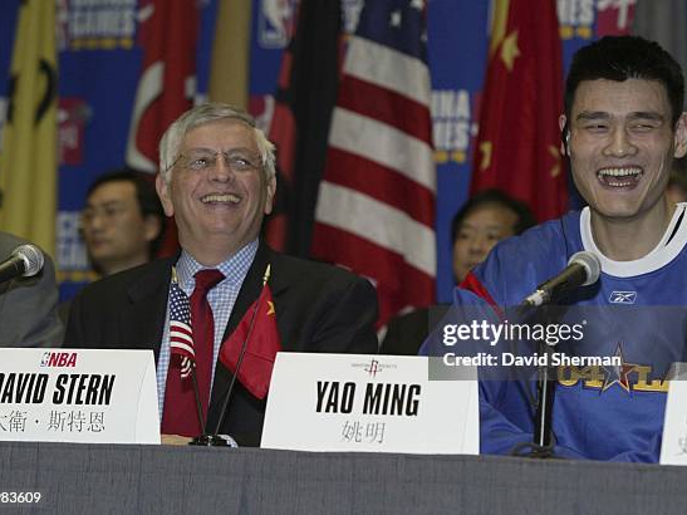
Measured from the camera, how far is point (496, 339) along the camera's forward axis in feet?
16.7

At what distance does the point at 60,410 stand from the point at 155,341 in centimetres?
181

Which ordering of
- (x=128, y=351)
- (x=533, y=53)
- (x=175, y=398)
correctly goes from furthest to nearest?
(x=533, y=53) > (x=175, y=398) > (x=128, y=351)

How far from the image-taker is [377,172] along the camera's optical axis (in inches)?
420

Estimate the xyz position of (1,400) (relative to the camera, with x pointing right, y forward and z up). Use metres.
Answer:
(-0.66, 4.79, -0.27)

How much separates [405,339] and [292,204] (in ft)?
5.01

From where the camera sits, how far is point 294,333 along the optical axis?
21.1 ft

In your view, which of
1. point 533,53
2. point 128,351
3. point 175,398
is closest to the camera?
point 128,351

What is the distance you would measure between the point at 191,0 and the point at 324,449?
297 inches

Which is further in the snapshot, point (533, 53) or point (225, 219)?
point (533, 53)

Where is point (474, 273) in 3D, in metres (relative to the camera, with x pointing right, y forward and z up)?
(0.31, 5.93, -0.04)

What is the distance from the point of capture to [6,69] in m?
12.5

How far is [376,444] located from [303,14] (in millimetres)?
6895

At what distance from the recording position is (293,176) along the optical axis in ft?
35.7

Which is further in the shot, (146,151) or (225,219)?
(146,151)

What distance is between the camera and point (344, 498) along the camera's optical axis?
4231 millimetres

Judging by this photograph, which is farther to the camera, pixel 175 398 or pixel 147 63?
pixel 147 63

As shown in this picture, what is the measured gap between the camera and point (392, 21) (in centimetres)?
1082

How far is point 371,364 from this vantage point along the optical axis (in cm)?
452

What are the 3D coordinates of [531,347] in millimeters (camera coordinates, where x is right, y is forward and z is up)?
(358, 4713, -171)

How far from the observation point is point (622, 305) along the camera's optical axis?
5508 millimetres

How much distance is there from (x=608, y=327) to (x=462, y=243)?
171 inches

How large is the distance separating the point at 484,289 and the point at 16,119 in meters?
6.25
